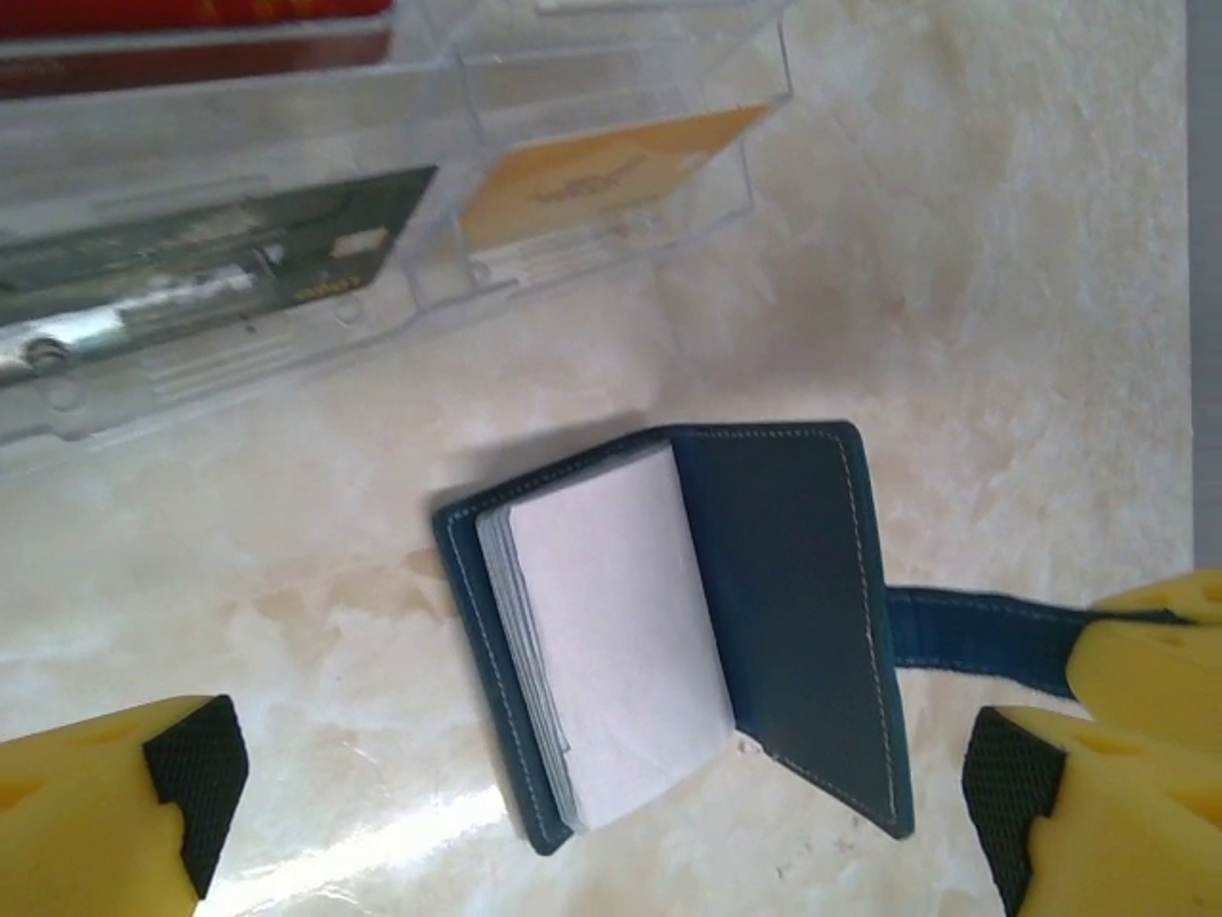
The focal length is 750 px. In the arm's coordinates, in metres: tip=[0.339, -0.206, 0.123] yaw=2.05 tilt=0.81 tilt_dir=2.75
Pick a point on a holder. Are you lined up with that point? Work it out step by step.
Holder: at (783, 593)
Spot straight below the gripper: (320, 619)
Offset right in the image ≈ 0.100 m
Offset up in the image ≈ 0.004 m
Image right, in the arm's axes = (cos(yaw), sin(yaw)) = (cos(2.05), sin(2.05)) = (-0.461, 0.887)
Image up, in the arm's axes = (-sin(yaw), cos(yaw)) = (-0.887, -0.461)
Move = offset right × image right + offset up × image up = 0.100 × (-0.461, 0.887) + 0.004 × (-0.887, -0.461) = (-0.050, 0.087) m
Target = tip + move = (0.339, -0.206) + (-0.050, 0.087) = (0.289, -0.119) m
Distance to move = √((-0.050)² + 0.087²) = 0.100 m
Lined up (within 0.02 m)? 0.100 ≥ 0.02, so no
